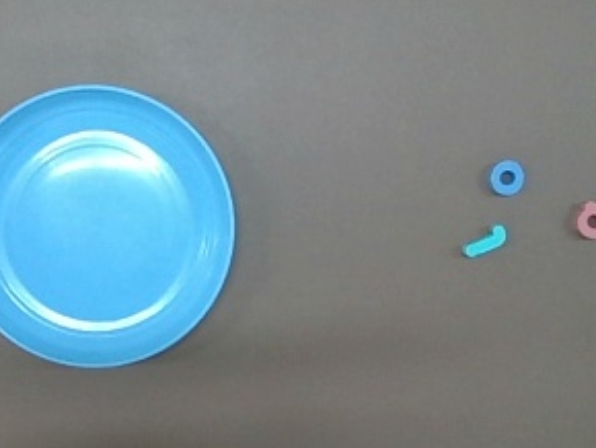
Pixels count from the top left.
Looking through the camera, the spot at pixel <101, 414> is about 0.576 metres away.
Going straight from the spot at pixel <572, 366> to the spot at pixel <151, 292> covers 0.325 metres.
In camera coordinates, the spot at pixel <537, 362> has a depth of 0.628 metres.
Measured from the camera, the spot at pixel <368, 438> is 0.610 metres away.
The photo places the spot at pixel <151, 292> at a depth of 0.572 metres.
